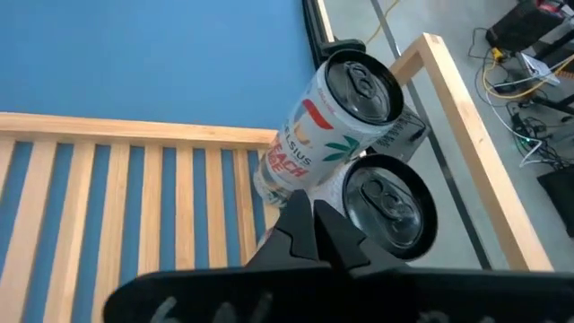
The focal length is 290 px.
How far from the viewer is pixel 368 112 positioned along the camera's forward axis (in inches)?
6.38

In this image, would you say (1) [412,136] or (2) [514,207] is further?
(1) [412,136]

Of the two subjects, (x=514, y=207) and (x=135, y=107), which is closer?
(x=514, y=207)

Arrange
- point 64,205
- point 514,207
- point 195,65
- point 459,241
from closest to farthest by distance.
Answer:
point 514,207 < point 64,205 < point 195,65 < point 459,241

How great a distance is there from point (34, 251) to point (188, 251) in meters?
0.10

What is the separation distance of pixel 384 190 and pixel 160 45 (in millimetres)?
287

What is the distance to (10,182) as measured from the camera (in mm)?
212

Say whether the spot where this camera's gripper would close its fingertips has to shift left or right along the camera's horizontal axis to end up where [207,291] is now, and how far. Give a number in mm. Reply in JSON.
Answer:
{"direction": "left", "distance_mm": 20}

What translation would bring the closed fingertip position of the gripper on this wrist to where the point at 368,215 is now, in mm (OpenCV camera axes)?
(25, 7, 28)

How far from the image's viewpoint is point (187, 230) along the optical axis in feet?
0.79

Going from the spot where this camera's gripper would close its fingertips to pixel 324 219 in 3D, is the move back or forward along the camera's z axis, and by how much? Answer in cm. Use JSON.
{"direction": "back", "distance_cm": 2.2}

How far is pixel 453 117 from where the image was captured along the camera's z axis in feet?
0.62

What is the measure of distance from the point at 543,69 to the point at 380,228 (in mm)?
3218

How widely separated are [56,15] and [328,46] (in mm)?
295

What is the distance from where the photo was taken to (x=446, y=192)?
1627 mm

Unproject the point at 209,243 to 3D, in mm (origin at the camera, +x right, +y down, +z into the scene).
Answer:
(-70, 68, 243)

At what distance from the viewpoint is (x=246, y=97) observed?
12.72 inches

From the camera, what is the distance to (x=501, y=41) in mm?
2584

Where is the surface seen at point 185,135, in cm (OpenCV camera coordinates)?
(-9.7, -2.4, 26.1)

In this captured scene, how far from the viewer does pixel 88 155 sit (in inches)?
9.31

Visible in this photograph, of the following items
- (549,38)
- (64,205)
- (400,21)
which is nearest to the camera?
(64,205)

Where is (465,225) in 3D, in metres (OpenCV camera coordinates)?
(0.938, 0.343, 1.566)

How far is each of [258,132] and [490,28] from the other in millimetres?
3368

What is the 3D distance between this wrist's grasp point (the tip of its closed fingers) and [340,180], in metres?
0.03

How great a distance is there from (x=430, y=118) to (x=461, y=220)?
68.1cm

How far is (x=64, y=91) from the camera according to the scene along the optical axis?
253 millimetres

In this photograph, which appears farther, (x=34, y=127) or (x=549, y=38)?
(x=549, y=38)
